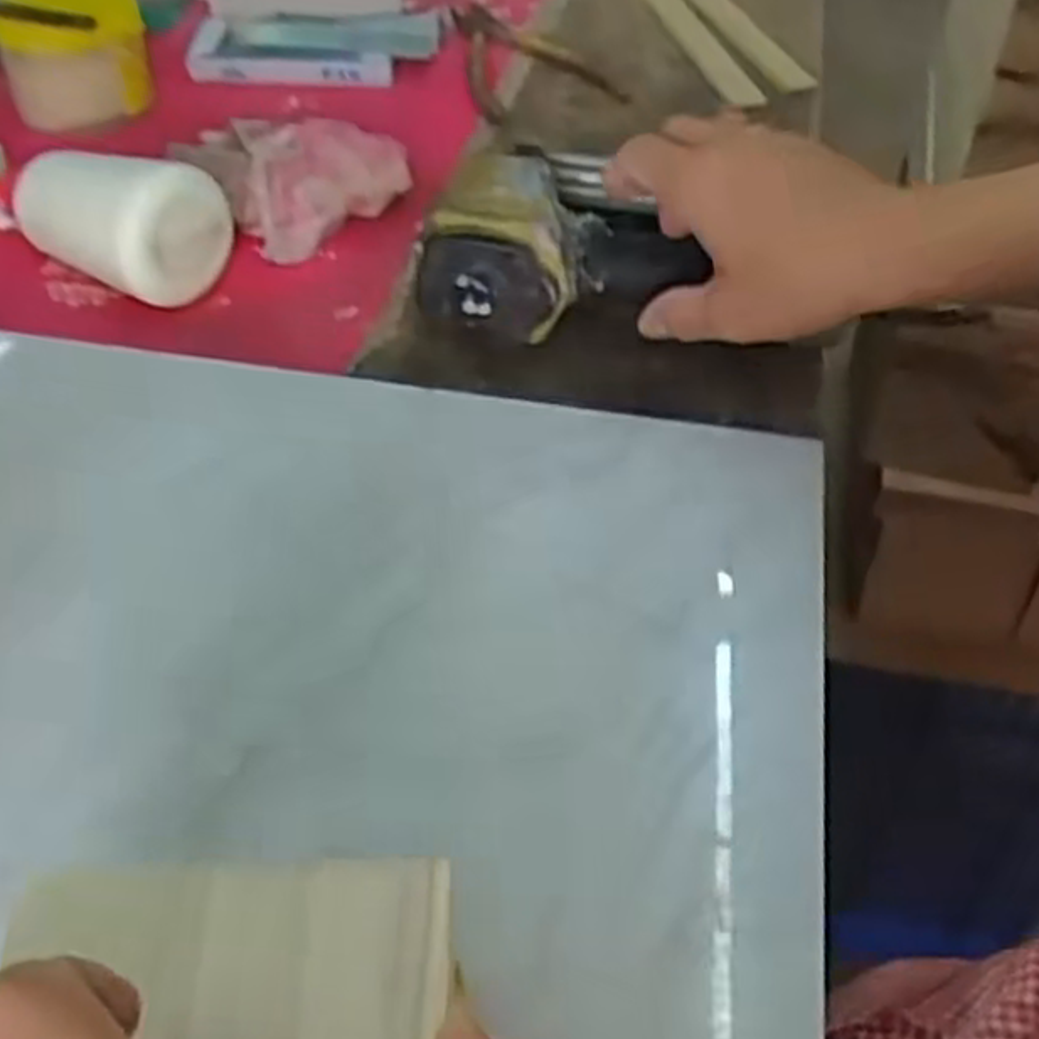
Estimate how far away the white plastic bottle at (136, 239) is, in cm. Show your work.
Edges: (19, 173), (229, 260)
True span ≈ 10.8 cm
Apparent span = √((229 − 19)² + (260 − 173)²) = 227 px
Focal length ≈ 1210 px
Distance = focal length × true span / apparent span = 1210 × 10.8 / 227 = 57.6 cm
